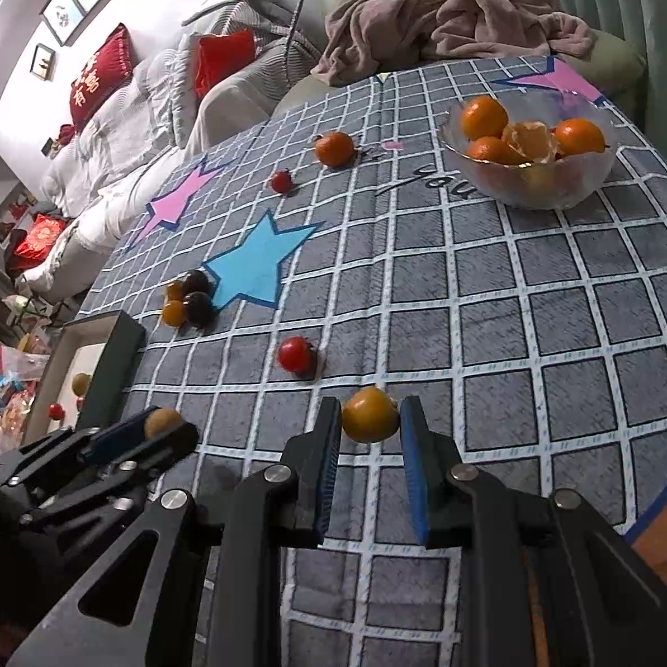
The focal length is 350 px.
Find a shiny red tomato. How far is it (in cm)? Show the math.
Pixel: (294, 355)
Opposite edges: (277, 355), (314, 355)
Span in pixels = 314 - 277 = 37 px
Actual span ≈ 2.1 cm
Depth = focal length * actual span / span in pixels = 350 * 2.1 / 37 = 19.9 cm
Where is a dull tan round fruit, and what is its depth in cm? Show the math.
Pixel: (369, 415)
Opposite edges: (357, 392), (381, 440)
Span in pixels = sqrt((381 - 357)^2 + (440 - 392)^2) = 54 px
Actual span ≈ 2.0 cm
Depth = focal length * actual span / span in pixels = 350 * 2.0 / 54 = 13.0 cm
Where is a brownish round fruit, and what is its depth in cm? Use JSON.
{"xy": [164, 418], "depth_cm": 15.8}
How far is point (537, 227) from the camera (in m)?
0.20
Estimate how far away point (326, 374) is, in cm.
19.2
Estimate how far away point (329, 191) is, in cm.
29.7
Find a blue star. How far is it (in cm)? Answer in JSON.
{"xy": [247, 271], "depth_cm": 27.5}
